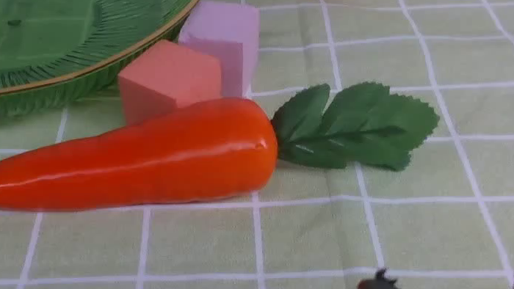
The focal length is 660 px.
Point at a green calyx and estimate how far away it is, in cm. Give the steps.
Position in the image: (375, 124)
Opposite edges: (271, 123), (434, 128)
Apparent size = √((434 − 271)² + (128 − 123)²) = 163 px
True size ≈ 6.6 cm
Distance from the camera = focal length × true size ÷ apparent size = 660 × 6.6 ÷ 163 = 26.7 cm
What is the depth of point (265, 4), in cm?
41.0
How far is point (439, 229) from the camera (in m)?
0.275
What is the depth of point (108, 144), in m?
0.287
